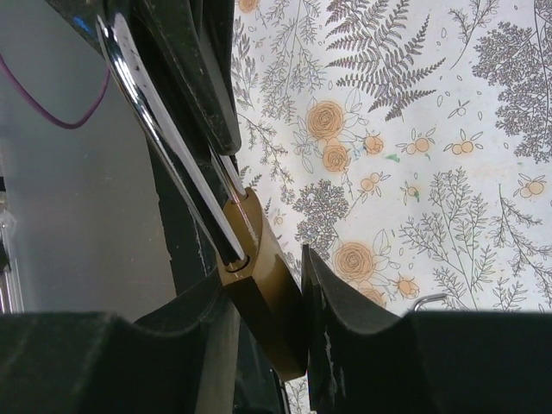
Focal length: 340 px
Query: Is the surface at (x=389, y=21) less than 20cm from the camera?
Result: no
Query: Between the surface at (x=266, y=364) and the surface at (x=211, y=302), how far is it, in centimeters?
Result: Just about 33.6cm.
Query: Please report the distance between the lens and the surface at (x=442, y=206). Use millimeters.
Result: It's about 303mm away.
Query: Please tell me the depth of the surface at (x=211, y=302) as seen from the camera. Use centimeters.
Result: Around 8.8cm.
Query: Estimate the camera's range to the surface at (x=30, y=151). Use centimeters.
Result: Around 59.5cm.
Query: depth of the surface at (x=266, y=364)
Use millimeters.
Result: Roughly 387mm from the viewpoint.
